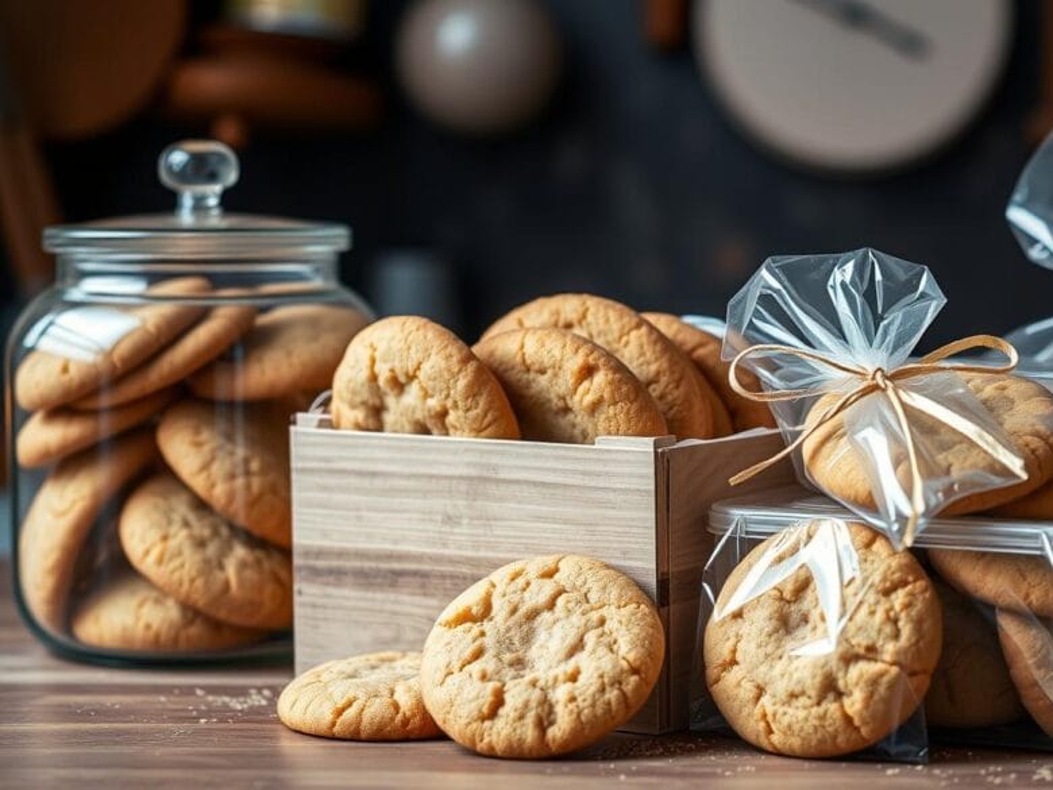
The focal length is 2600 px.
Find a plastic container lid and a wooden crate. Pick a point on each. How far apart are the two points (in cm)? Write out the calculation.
Plastic container lid: pixel (990, 531), depth: about 82.1 cm
Wooden crate: pixel (496, 517), depth: about 90.6 cm
Offset across the image: about 16.3 cm
Depth offset = 90.6 - 82.1 = 8.5 cm
Straight-line distance = sqrt(offset across the image^2 + depth offset^2) = sqrt(16.3^2 + 8.5^2) = 18.4 cm
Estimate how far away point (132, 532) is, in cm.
97.9
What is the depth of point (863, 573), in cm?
82.9
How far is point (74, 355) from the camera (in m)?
0.993
